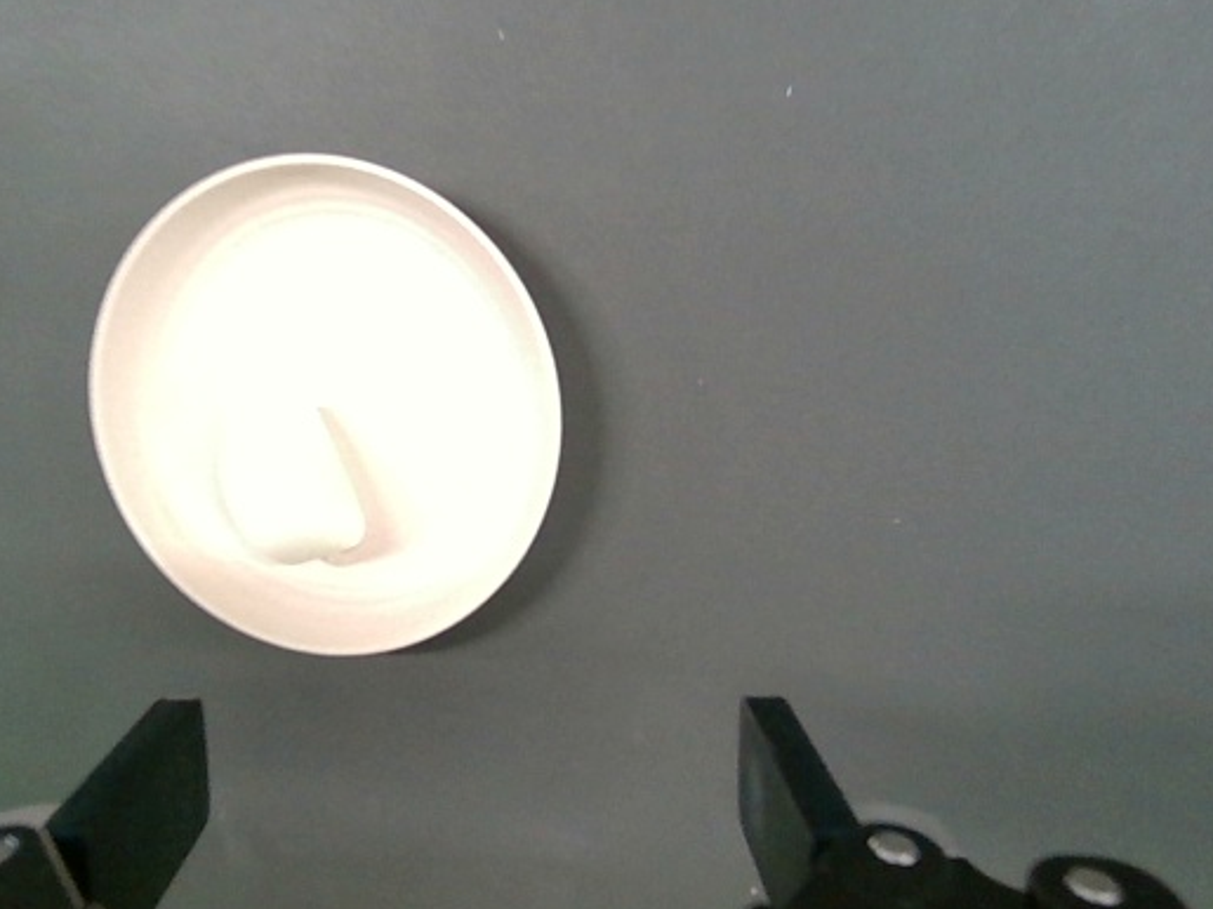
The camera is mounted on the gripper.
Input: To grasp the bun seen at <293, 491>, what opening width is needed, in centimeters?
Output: 5.1 centimeters
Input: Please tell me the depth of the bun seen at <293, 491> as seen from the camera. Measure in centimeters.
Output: 35.3 centimeters
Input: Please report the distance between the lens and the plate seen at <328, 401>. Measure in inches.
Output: 14.8 inches
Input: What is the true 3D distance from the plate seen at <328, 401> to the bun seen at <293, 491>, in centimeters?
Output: 4.2 centimeters
